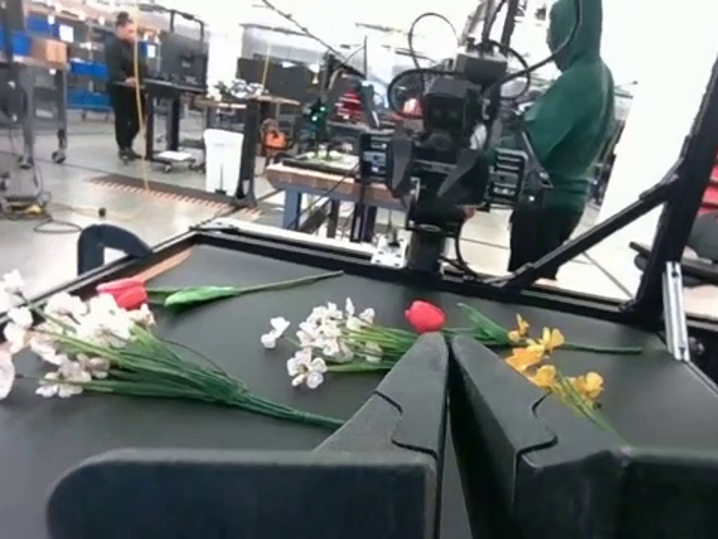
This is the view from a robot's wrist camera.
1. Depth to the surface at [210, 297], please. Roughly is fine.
Depth: 24 inches.
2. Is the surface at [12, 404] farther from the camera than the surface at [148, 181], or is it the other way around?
the surface at [148, 181]
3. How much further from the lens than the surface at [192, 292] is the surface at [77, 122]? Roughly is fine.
Close to 199 inches.
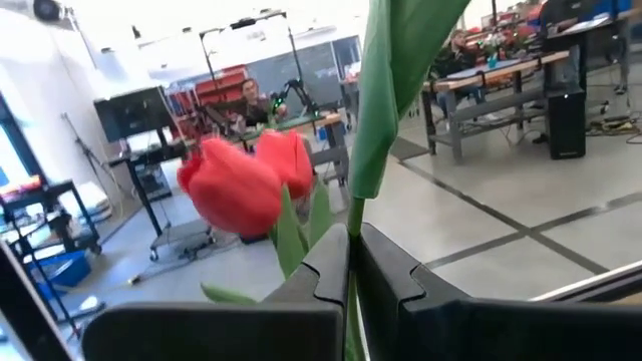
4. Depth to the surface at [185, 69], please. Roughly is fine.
Depth: 168 inches.
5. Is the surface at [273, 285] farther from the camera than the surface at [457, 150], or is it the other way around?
the surface at [457, 150]
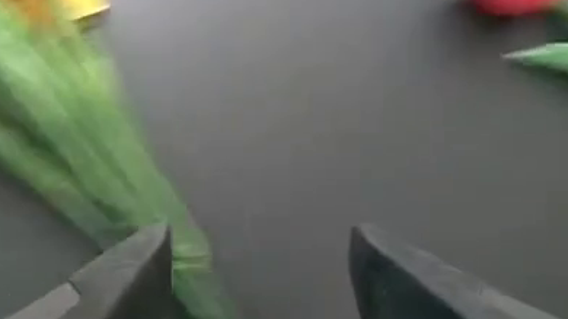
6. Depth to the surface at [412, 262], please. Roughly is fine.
Depth: 3 inches.
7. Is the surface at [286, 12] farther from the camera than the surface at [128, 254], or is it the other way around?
the surface at [286, 12]
